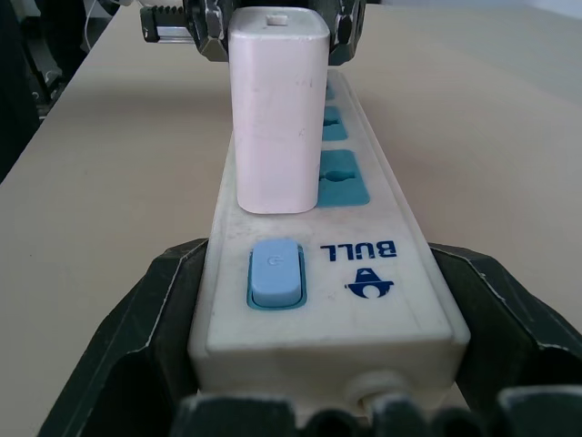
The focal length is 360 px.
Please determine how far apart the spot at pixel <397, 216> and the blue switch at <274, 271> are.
3.9 cm
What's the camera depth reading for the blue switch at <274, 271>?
7.7 cm
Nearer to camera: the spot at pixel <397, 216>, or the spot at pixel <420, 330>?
the spot at pixel <420, 330>
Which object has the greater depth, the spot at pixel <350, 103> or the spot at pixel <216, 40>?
the spot at pixel <350, 103>
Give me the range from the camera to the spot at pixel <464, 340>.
6.8 cm
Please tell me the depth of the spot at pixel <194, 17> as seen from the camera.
8.3 cm
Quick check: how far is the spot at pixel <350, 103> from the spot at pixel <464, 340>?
11.5 cm
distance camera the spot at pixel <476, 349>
6.8 cm
